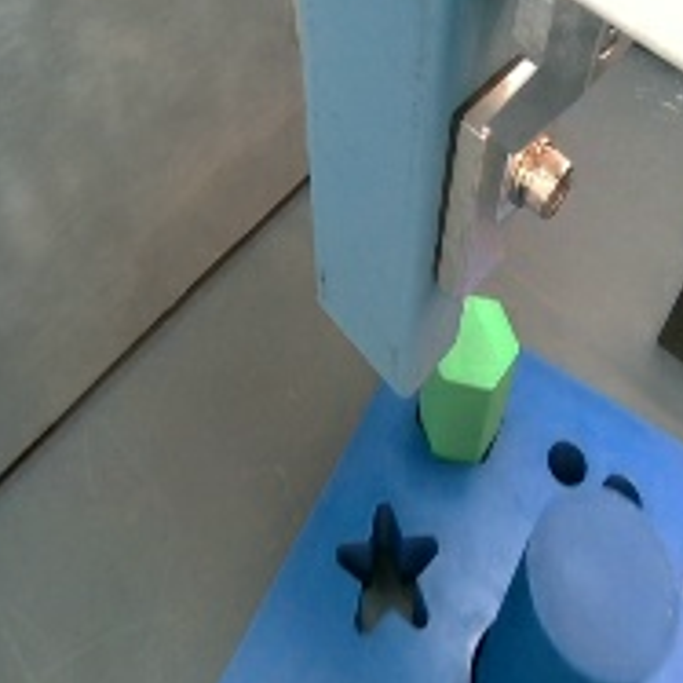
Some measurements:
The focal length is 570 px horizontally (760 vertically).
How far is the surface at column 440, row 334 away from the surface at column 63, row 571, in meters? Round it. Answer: 0.25 m.
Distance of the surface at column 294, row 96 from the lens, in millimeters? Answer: 426 mm.
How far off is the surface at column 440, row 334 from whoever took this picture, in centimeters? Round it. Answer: 17 cm.
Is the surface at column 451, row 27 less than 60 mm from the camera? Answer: No.
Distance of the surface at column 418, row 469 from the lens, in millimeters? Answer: 277 mm.
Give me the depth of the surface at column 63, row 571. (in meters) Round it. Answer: 0.32 m.
